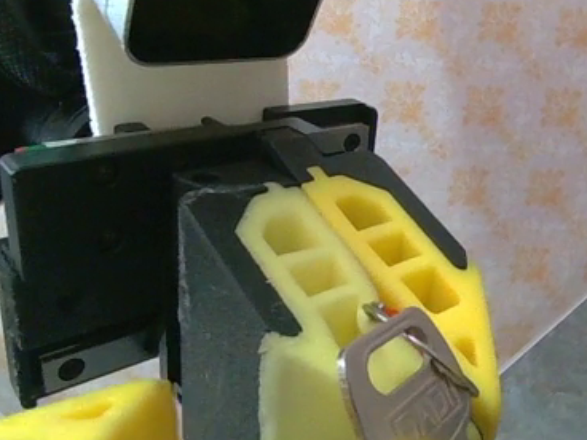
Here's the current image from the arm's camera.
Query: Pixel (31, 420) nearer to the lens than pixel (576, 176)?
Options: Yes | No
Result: Yes
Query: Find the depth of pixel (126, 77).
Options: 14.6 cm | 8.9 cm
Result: 14.6 cm
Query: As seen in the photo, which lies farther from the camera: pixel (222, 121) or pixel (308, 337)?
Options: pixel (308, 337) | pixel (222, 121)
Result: pixel (222, 121)
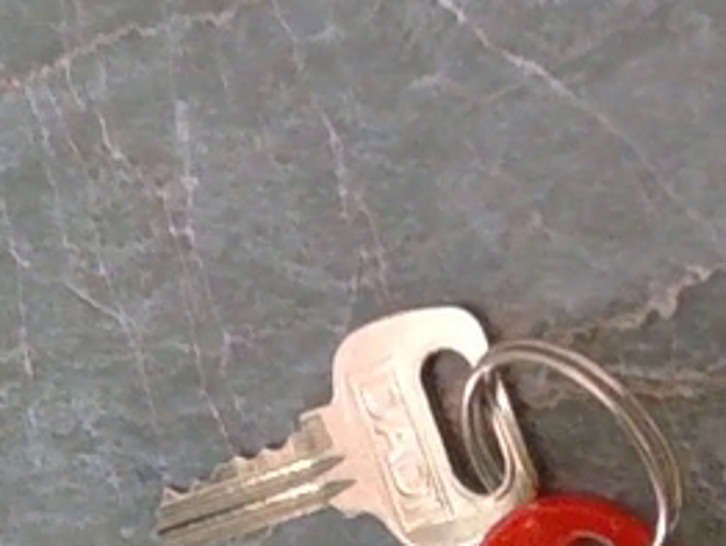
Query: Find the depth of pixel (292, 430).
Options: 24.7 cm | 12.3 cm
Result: 12.3 cm
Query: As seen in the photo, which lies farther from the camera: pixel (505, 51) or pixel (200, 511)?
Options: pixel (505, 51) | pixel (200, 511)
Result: pixel (200, 511)
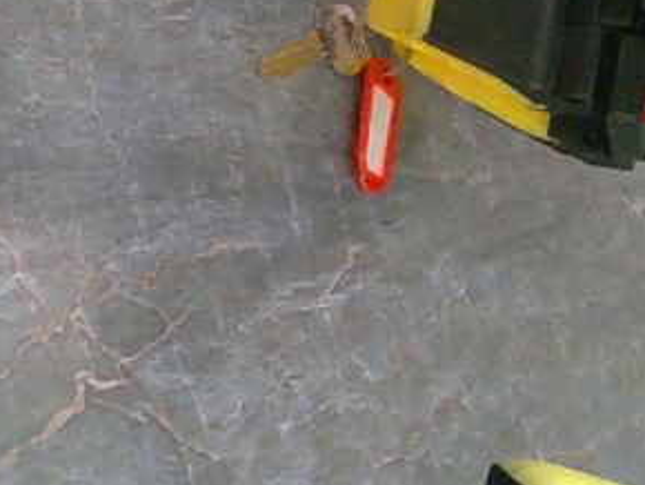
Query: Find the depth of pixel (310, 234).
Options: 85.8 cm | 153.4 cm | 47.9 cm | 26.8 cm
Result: 26.8 cm
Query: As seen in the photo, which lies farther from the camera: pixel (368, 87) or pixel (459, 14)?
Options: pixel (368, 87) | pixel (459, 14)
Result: pixel (368, 87)
